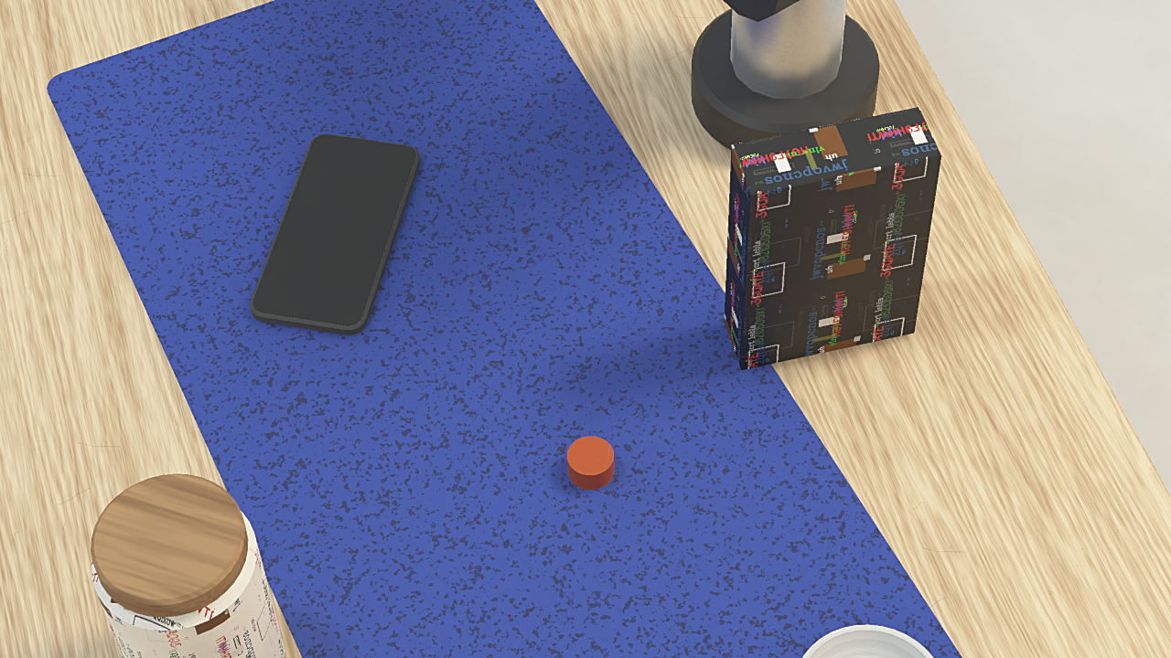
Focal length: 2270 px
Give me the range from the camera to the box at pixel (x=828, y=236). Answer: Approx. 1.20 m
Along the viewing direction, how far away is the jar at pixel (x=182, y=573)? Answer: Approx. 1.06 m
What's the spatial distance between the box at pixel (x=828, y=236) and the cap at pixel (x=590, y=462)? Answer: Approx. 0.18 m
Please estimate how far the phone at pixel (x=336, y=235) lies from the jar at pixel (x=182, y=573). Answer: Approx. 0.33 m
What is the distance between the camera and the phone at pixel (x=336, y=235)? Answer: Approx. 1.34 m
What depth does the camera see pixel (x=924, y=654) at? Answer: Approx. 1.15 m
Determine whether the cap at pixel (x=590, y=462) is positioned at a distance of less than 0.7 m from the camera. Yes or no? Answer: No
